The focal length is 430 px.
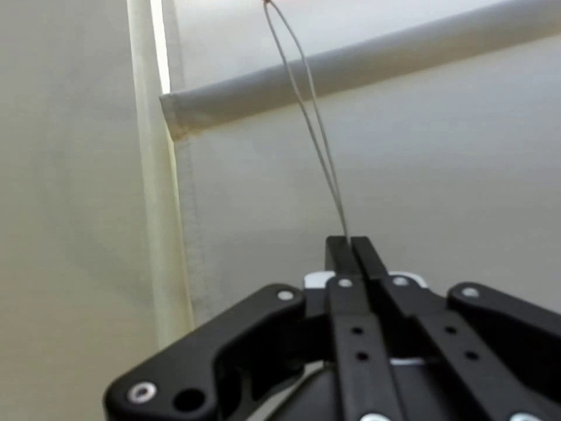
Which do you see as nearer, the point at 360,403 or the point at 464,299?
the point at 360,403

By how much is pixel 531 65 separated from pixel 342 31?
0.316ft

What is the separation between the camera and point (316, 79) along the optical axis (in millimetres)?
226

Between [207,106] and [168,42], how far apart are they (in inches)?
2.51

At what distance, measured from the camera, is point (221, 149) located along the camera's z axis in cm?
22.3

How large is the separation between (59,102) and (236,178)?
112 mm

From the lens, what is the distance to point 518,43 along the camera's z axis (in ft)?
0.707

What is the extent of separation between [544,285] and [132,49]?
0.782 ft

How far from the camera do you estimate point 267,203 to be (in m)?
0.208

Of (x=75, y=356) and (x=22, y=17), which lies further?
(x=22, y=17)

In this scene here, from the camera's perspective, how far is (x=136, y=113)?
23.1 centimetres

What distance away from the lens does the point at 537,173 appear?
19.2 centimetres

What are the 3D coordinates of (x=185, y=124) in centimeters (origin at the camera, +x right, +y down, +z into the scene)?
(-5.1, -4.6, 23.0)

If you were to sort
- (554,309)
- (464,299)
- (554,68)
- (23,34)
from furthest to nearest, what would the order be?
(23,34), (554,68), (554,309), (464,299)

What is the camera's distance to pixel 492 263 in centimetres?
18.2

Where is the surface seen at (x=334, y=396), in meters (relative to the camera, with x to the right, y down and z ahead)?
(0.010, 0.036, 0.082)

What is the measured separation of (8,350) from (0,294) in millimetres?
27

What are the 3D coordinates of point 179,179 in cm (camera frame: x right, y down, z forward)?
(-5.2, -1.6, 22.0)

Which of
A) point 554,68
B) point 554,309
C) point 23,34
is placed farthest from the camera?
point 23,34

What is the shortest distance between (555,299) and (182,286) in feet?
0.523

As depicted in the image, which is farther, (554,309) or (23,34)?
(23,34)

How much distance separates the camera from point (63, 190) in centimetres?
21.9

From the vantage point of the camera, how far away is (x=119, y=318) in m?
0.194
